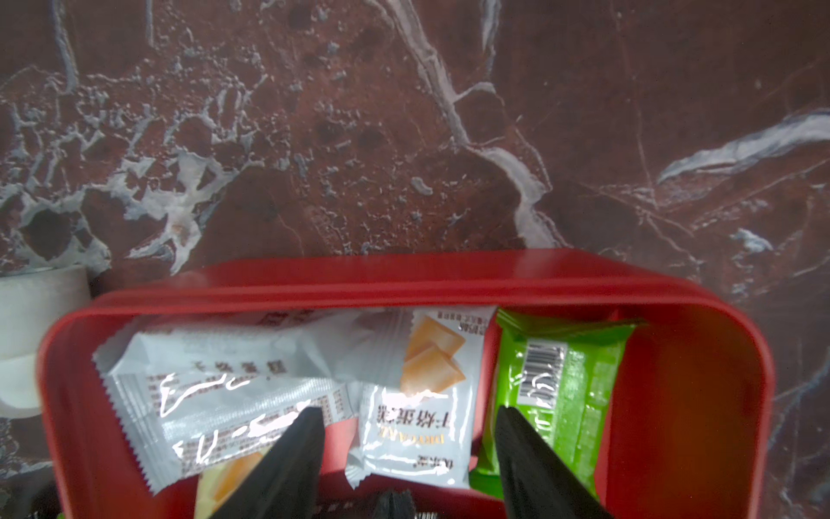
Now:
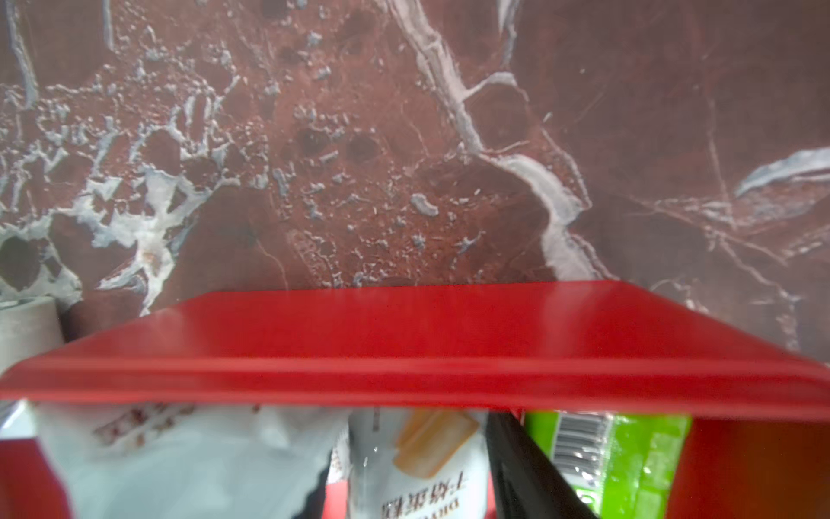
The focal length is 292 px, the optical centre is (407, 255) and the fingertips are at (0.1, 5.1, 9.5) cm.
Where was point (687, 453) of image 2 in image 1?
[621, 377]
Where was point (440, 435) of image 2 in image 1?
[430, 370]
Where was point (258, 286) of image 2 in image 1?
[277, 254]
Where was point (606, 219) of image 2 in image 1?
[563, 200]
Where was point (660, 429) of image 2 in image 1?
[601, 359]
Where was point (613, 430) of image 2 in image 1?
[567, 360]
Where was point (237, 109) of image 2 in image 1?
[264, 102]
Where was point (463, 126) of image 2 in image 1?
[453, 123]
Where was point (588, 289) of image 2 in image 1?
[550, 254]
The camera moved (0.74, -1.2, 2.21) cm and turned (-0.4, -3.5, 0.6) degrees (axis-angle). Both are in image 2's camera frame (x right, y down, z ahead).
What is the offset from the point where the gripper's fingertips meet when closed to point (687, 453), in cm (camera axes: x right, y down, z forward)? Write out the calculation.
Same point in image 1: (621, 377)
Lens distortion: small
With the camera's turn undone = (621, 377) rotated by (0.4, 3.5, -0.6) degrees = (650, 378)
Shift in y = 378 - 453 = -75 px
Pixels from centre = 378 - 255 = 123 px
Depth = (focal length × move down - pixels from centre × move ahead) / shift = (292 × (-1.2) - 123 × 2.21) / (-75) = (-350.4 - 271.83) / (-75) = -622.23 / (-75) = 8.3 cm
Right of the camera ≈ 8.0 cm
Down from the camera ≈ 5.3 cm
From the fingertips = (right, down, depth) - fingertips = (8.0, 5.3, 8.3) - (0.1, 5.1, 9.5) = (7.9, 0.2, -1.2) cm
Is that point where the fingertips would close? no
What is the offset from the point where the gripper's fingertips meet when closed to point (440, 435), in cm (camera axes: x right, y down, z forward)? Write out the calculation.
Same point in image 1: (430, 370)
Lens distortion: small
With the camera's turn undone = (430, 370) rotated by (0.4, 3.5, -0.6) degrees = (449, 368)
Shift in y = 368 - 435 = -67 px
Pixels from centre = 368 - 255 = 113 px
Depth = (focal length × move down - pixels from centre × move ahead) / shift = (292 × (-1.2) - 113 × 2.21) / (-67) = (-350.4 - 249.73) / (-67) = -600.13 / (-67) = 9.0 cm
Right of the camera ≈ 1.0 cm
Down from the camera ≈ 5.2 cm
From the fingertips = (right, down, depth) - fingertips = (1.0, 5.2, 9.0) - (0.1, 5.1, 9.5) = (0.9, 0.1, -0.5) cm
Is that point where the fingertips would close? yes
